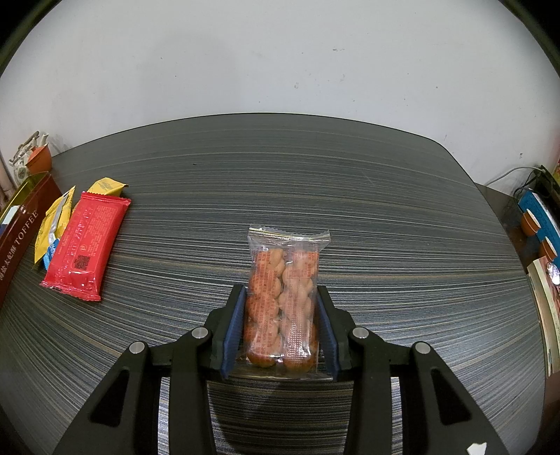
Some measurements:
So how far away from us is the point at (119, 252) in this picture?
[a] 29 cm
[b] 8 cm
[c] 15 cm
[c] 15 cm

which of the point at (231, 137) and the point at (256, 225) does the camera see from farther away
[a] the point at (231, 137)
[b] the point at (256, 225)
[a] the point at (231, 137)

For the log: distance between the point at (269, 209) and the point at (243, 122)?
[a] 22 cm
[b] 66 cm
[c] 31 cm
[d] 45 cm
[a] 22 cm

